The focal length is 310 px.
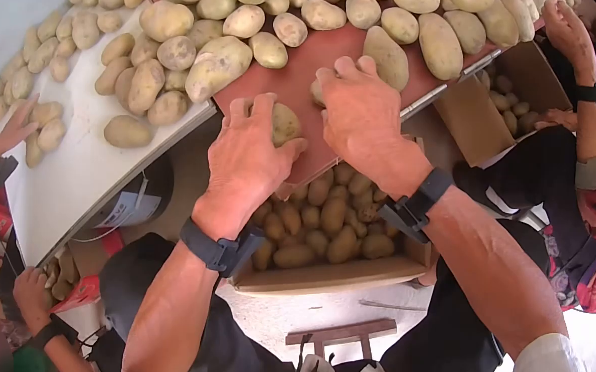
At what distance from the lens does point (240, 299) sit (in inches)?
32.20

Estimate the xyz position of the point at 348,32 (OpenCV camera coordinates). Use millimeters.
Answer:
(81, -247, 449)

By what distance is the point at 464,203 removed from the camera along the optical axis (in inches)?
10.28

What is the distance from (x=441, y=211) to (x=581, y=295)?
1.812 ft

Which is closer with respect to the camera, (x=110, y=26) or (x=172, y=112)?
(x=172, y=112)

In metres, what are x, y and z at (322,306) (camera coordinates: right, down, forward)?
(0.067, 0.327, 0.795)

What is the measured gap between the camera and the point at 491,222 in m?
0.25

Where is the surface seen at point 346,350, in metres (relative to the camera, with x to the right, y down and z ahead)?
(0.136, 0.462, 0.774)

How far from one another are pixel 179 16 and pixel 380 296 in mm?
786

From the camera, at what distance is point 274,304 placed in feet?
2.67

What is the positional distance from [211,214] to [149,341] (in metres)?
0.15

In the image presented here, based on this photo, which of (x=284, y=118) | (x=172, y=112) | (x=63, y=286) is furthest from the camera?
(x=63, y=286)

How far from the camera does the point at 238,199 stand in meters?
0.30

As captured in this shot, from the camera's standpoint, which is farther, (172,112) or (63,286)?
(63,286)

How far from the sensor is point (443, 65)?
383 millimetres

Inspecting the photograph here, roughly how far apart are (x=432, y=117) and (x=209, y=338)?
769 mm

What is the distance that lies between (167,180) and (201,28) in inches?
20.69

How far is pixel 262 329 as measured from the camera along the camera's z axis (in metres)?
0.81

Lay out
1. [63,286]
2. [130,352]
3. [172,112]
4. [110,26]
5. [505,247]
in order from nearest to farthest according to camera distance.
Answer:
[505,247]
[130,352]
[172,112]
[110,26]
[63,286]

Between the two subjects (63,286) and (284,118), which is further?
(63,286)

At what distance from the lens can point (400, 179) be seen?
28.1 cm

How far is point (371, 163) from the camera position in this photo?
0.963ft

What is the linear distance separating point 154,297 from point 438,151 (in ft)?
2.57
